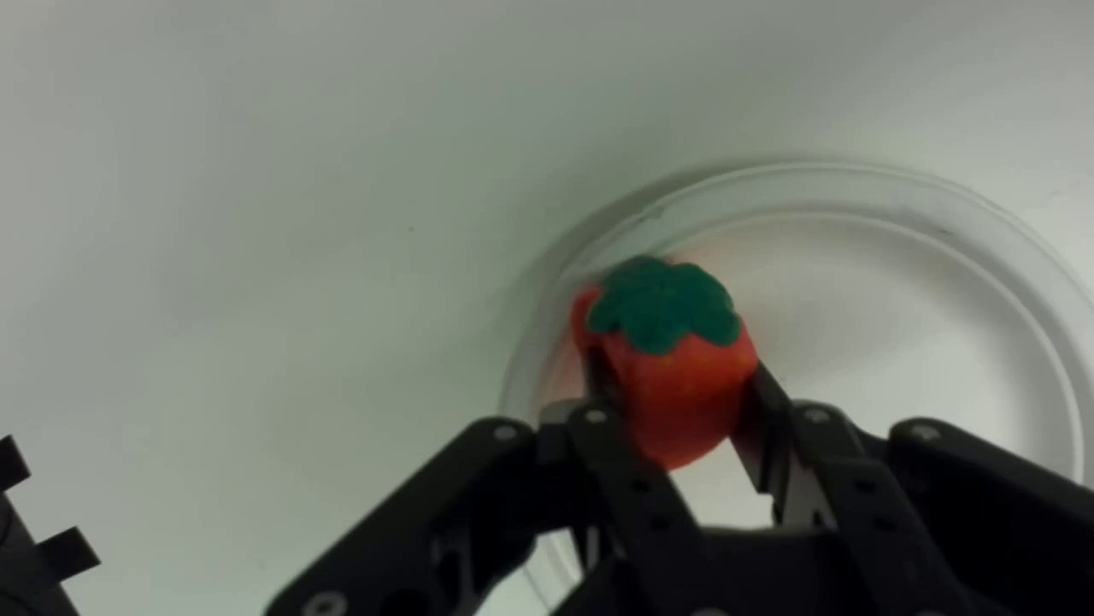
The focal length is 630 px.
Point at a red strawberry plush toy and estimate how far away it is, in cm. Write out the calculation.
Location: (655, 315)
Opposite edges: (620, 386), (735, 314)
Apparent span = sqrt((735 - 620)^2 + (386 - 314)^2) = 136 px
True span: about 3.4 cm
Distance from the camera = focal length * true span / apparent span = 630 * 3.4 / 136 = 15.8 cm
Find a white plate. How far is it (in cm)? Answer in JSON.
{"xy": [917, 313], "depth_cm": 18.1}
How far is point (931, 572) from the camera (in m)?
0.08
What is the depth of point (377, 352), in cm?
21.5
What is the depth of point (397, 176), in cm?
20.1
